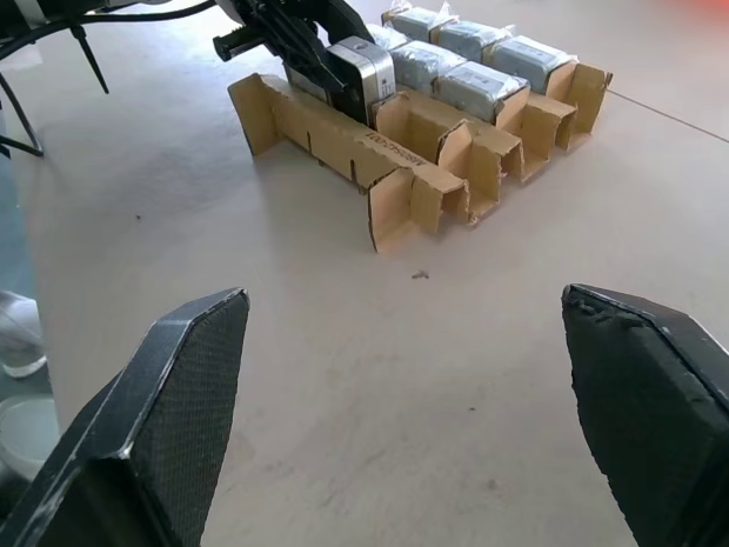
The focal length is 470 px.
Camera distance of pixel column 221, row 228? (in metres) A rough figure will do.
approximately 0.28 m

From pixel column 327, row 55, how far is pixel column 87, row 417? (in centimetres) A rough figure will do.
approximately 25 cm

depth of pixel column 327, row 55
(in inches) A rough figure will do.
approximately 10 in

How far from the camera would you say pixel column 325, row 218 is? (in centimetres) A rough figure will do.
approximately 28 cm

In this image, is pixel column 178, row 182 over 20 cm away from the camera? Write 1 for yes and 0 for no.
1

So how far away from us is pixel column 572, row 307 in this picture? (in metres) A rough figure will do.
approximately 0.10 m

